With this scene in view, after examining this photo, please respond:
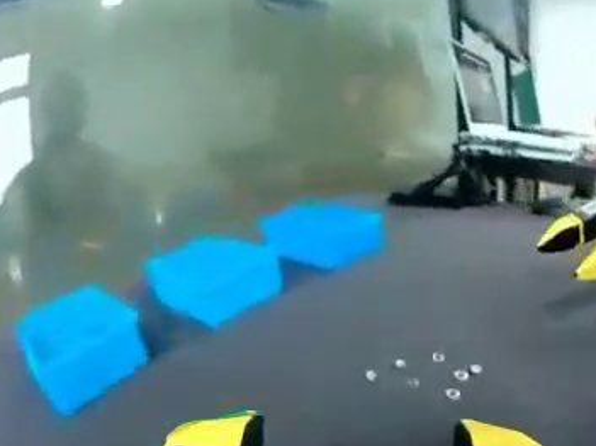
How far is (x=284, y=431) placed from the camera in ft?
0.70

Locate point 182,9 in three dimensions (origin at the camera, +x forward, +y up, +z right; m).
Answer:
(0.572, 0.405, -0.233)

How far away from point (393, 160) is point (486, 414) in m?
0.97

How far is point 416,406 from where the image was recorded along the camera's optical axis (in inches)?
8.40

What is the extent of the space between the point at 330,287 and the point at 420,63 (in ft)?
3.45

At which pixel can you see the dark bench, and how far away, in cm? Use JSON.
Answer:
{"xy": [522, 301], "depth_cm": 31.7}

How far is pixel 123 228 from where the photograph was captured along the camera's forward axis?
1.839 feet

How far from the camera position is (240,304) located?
15.33 inches

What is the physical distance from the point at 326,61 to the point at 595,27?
2254 millimetres

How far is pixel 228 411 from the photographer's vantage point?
239 mm

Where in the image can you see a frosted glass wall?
(182,82)

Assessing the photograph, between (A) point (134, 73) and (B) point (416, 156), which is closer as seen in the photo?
(A) point (134, 73)

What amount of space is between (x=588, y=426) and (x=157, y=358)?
14.65 inches

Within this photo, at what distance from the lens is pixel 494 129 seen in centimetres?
84.0

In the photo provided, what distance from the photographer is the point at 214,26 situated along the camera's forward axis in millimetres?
627

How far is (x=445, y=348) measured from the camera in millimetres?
270

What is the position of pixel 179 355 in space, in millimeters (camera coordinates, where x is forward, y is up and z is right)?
(324, -124, -121)

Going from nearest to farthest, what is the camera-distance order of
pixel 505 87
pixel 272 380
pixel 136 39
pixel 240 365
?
pixel 272 380 < pixel 240 365 < pixel 136 39 < pixel 505 87

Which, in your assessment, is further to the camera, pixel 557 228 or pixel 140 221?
pixel 140 221
